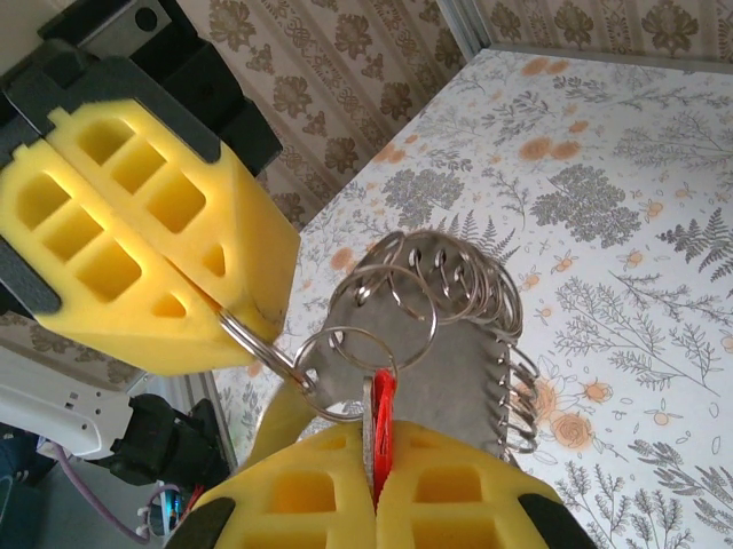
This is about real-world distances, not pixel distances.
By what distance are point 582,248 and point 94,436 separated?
1.738ft

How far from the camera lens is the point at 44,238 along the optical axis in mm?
89

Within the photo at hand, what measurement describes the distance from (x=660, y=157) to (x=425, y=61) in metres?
0.49

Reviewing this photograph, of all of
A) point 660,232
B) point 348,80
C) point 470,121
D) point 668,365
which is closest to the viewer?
point 668,365

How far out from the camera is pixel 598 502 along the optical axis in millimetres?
325

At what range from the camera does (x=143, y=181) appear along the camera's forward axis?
95mm

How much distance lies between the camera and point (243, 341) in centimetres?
8.5

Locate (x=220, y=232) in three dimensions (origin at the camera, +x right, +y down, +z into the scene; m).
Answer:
(-0.029, -0.008, 0.088)

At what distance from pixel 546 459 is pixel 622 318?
0.14 m

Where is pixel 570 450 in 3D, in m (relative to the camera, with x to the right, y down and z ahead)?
(0.161, 0.141, 0.356)

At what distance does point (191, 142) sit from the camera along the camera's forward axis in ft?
0.31

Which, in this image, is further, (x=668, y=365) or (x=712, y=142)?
(x=712, y=142)

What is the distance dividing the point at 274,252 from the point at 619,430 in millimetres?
348

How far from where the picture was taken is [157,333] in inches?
3.31

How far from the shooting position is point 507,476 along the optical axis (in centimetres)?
6.8

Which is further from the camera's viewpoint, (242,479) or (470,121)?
(470,121)

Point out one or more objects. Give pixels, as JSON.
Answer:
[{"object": "small silver split ring", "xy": [254, 343]}]

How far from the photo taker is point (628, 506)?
1.033 ft
